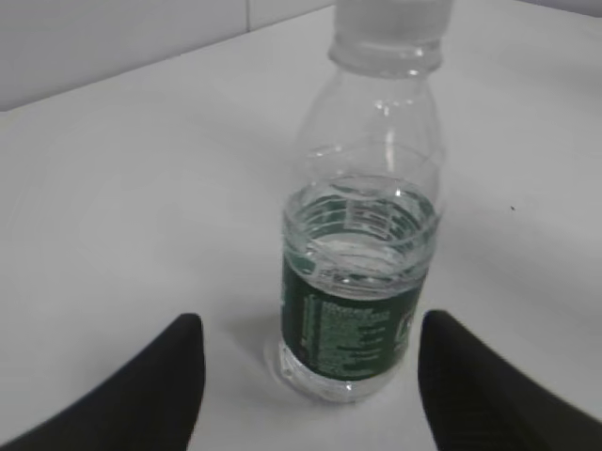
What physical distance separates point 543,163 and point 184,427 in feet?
1.086

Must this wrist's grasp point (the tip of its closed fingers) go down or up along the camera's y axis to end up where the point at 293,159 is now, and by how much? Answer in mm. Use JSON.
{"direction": "up", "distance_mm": 75}

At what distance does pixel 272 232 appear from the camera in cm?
29.4

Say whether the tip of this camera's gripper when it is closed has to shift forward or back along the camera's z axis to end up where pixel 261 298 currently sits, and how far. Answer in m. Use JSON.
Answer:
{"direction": "forward", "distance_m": 0.136}

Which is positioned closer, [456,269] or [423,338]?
[423,338]

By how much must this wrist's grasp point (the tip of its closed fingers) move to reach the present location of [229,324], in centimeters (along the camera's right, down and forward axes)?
(-4.1, 2.5, 12.4)

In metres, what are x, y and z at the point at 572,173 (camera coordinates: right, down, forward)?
(0.197, -0.027, 0.340)

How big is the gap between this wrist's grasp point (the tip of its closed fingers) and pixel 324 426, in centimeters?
10.3

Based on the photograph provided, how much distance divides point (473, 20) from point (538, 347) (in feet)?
1.531

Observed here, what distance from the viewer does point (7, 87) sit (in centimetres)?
43.6

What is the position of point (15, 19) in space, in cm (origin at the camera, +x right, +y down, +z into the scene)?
(-25.4, -17.0, 41.4)

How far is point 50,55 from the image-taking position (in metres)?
0.445

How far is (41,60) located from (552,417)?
0.498m

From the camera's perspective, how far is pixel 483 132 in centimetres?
38.2

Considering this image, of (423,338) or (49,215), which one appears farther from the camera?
(49,215)

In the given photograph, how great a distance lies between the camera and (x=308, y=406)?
21.0 cm

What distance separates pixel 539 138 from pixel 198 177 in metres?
0.270

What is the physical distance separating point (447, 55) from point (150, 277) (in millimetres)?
389

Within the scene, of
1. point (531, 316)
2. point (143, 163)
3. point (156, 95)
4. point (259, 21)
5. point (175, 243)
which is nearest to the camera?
point (531, 316)

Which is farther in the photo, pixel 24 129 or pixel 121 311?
pixel 24 129

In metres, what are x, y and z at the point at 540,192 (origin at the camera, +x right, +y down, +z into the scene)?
(0.166, -0.013, 0.323)

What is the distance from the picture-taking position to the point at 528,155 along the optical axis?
357 millimetres

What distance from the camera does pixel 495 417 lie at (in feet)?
0.255

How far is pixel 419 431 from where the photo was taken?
203mm

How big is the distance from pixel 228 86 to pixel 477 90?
234mm

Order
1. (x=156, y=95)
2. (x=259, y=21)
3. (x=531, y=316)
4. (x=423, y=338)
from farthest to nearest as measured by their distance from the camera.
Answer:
1. (x=259, y=21)
2. (x=156, y=95)
3. (x=531, y=316)
4. (x=423, y=338)

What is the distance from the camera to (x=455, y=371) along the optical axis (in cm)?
9.5
